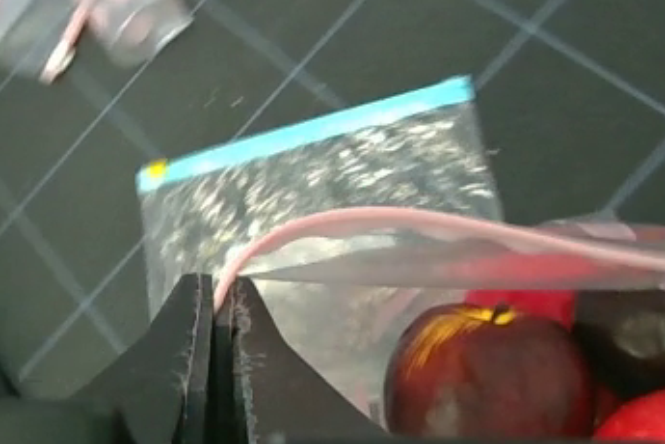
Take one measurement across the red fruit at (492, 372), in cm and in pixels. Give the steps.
Real size ≈ 8.0 cm
Edges: (388, 372), (586, 372)
Size in pixels = 586 - 388 = 198 px
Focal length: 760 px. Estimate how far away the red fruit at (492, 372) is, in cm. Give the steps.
Depth = focal length × real size / size in pixels = 760 × 8.0 / 198 = 30.7 cm
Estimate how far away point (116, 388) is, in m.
0.085
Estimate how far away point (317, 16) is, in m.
0.520
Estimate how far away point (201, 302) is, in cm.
11.9
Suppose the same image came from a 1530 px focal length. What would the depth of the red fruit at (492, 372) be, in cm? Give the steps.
Depth = focal length × real size / size in pixels = 1530 × 8.0 / 198 = 61.8 cm
